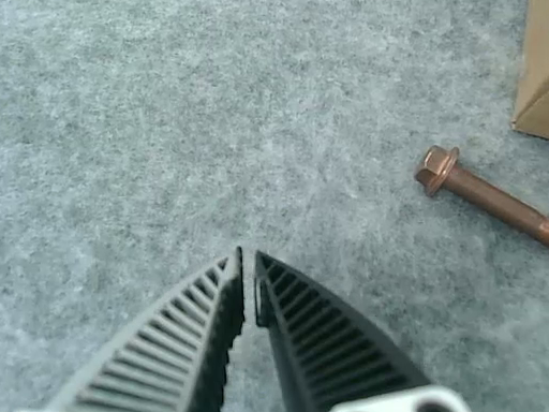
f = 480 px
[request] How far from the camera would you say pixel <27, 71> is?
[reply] 19.8 cm.
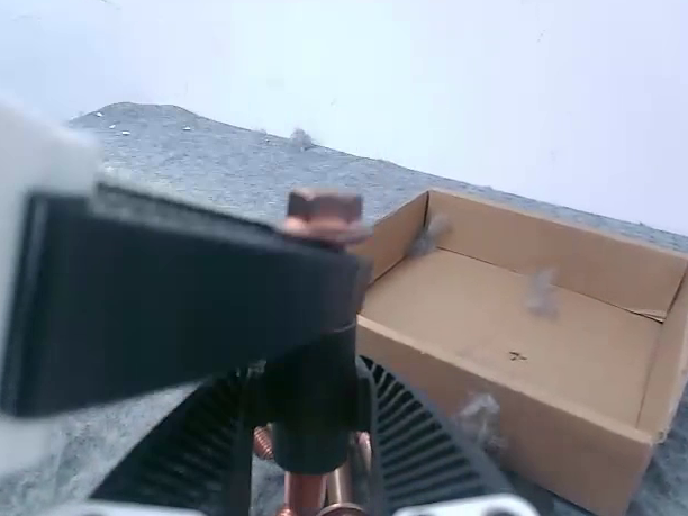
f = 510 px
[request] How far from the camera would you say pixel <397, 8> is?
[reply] 42.8 cm.
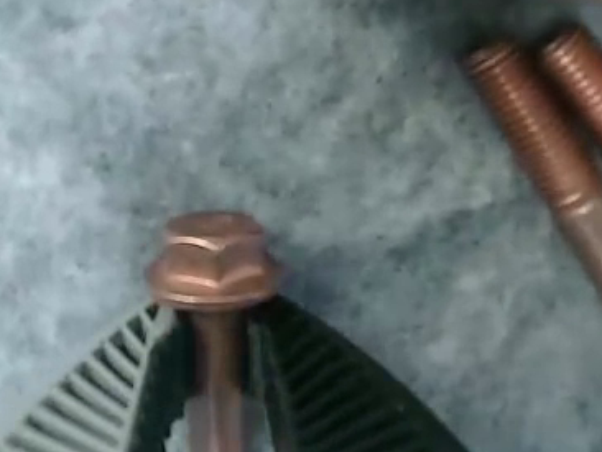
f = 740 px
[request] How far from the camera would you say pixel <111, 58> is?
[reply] 12.3 cm.
